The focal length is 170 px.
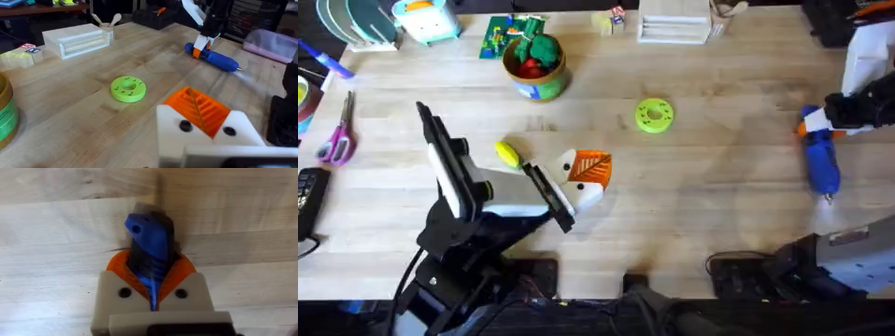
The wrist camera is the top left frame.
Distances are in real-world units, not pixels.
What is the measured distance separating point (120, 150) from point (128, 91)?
15.0cm

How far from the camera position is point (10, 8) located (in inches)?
46.72

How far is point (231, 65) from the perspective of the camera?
58.8 centimetres

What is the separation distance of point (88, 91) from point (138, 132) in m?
0.173

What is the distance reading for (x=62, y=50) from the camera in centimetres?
52.4

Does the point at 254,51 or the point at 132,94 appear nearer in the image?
the point at 132,94

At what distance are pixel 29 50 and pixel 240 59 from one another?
763 millimetres

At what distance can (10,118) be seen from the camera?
27.8 cm

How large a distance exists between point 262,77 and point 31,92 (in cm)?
71.9

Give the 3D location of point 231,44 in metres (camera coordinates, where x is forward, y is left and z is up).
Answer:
(0.837, -0.412, 0.203)

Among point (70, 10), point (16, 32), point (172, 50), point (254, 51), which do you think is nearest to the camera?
point (172, 50)

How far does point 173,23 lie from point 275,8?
42.04 inches

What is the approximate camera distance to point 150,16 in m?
0.853

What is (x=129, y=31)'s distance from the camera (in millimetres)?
805

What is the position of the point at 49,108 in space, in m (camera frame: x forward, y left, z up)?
(0.369, 0.214, -0.050)

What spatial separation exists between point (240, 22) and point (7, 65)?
1850 mm

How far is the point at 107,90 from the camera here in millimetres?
443

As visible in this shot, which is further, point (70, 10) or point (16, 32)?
point (70, 10)

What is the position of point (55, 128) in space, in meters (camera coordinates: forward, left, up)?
(0.331, 0.180, -0.084)

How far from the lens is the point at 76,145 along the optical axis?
1.011ft

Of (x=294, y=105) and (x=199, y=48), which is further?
(x=199, y=48)

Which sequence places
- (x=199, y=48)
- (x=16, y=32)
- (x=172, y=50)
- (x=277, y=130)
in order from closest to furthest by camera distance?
(x=277, y=130) → (x=199, y=48) → (x=172, y=50) → (x=16, y=32)

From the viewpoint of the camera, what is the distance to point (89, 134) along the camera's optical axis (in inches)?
13.01
